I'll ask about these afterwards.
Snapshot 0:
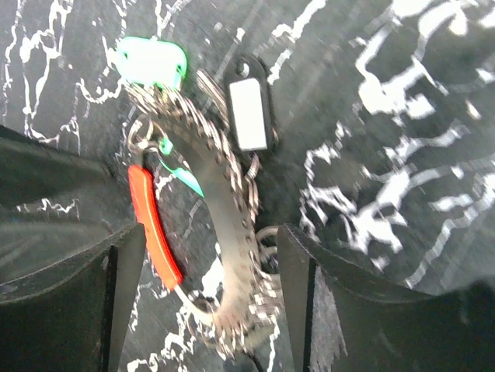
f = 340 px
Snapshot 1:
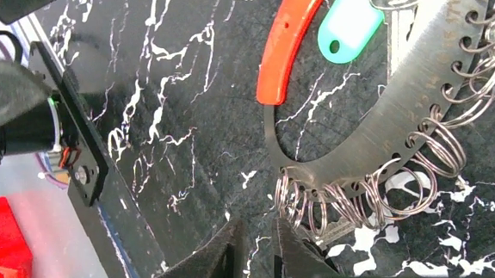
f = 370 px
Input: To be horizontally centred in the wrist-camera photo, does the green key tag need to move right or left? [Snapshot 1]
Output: left
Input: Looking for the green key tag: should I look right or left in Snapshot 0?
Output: left
